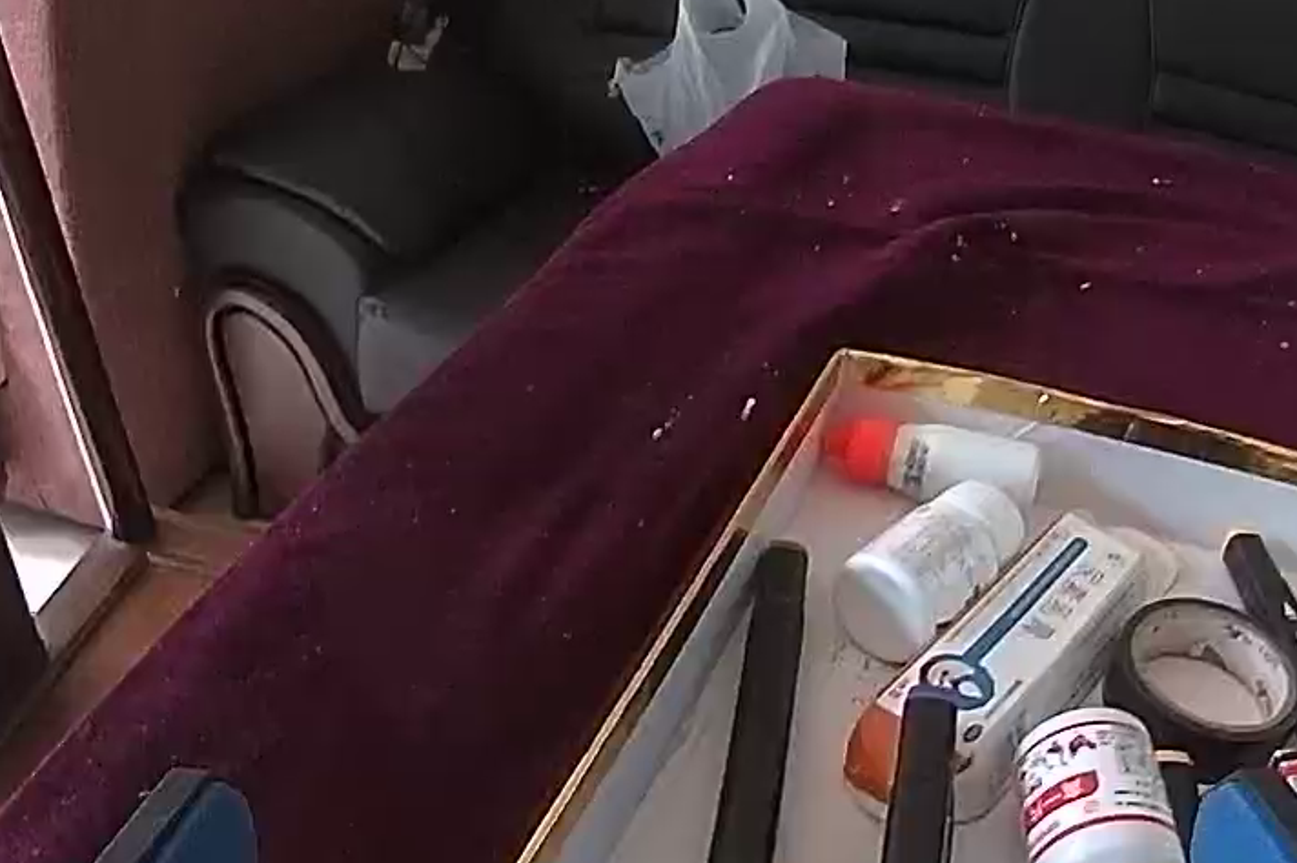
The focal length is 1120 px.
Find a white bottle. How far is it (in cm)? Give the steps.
Location: (944, 552)
Endpoints: (888, 526), (966, 605)
Size in pixels = sqrt((966 - 888)^2 + (605 - 526)^2) = 111 px
True size: about 3.0 cm
Depth = focal length * true size / size in pixels = 1120 * 3.0 / 111 = 30.3 cm
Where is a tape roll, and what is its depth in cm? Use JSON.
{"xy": [1248, 659], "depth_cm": 30.0}
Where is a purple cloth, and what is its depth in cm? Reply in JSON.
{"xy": [398, 676], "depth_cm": 27.9}
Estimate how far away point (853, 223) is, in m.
0.552
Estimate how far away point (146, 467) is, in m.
1.362
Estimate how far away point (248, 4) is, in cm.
125.3
